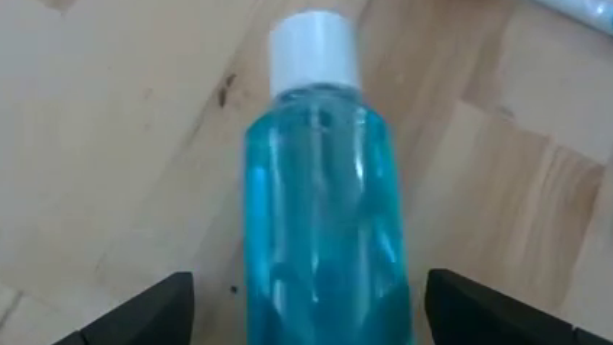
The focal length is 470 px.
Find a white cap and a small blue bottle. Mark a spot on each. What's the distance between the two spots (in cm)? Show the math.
White cap: pixel (313, 44), depth ≈ 10.9 cm
Small blue bottle: pixel (329, 294), depth ≈ 9.4 cm
Offset in the image plane ≈ 5.5 cm
Depth offset = 10.9 − 9.4 = 1.5 cm
Straight-line distance = √(offset in the image plane² + depth offset²) = √(5.5² + 1.5²) = 5.7 cm
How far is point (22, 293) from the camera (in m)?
0.112
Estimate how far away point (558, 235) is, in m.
0.120
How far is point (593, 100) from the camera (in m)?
0.131
